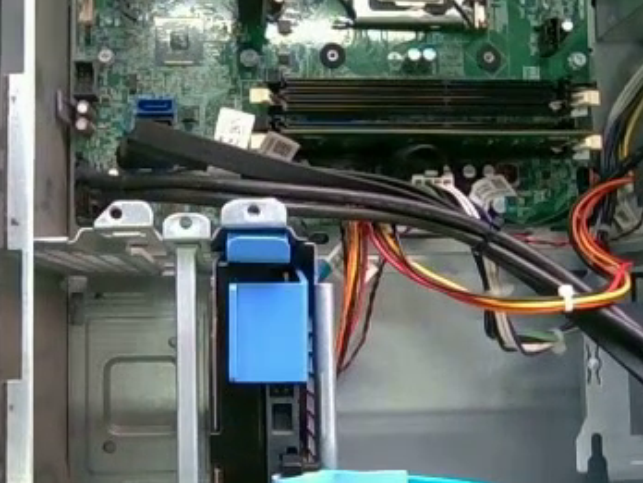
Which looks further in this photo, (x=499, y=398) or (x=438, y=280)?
(x=499, y=398)

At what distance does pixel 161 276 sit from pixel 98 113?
0.080 metres

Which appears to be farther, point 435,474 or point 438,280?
point 435,474

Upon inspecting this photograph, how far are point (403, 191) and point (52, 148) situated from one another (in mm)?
146

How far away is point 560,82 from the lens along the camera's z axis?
0.348 m

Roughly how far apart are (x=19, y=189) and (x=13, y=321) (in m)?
0.033

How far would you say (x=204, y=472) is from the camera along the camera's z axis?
192 millimetres

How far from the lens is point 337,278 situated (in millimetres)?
288

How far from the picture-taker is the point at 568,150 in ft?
1.146

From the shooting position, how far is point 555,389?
14.23 inches

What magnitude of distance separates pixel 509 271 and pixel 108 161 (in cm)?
18.0

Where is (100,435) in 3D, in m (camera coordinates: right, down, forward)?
(-0.102, 0.090, 0.327)

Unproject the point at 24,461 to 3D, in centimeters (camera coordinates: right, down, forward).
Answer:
(-7.2, 5.4, 17.1)

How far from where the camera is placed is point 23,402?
17.2 centimetres

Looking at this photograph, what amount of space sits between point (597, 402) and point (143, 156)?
0.209 metres

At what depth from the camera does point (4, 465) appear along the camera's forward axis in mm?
169

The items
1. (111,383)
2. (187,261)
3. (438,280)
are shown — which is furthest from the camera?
(111,383)

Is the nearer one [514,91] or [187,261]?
[187,261]

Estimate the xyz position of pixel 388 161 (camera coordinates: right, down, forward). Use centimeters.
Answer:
(2.9, -3.5, 32.6)

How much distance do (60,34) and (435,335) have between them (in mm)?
222

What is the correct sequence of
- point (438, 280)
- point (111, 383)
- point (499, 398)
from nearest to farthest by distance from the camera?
point (438, 280)
point (111, 383)
point (499, 398)

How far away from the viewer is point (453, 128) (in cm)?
32.2

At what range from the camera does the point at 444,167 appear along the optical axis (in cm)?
33.0
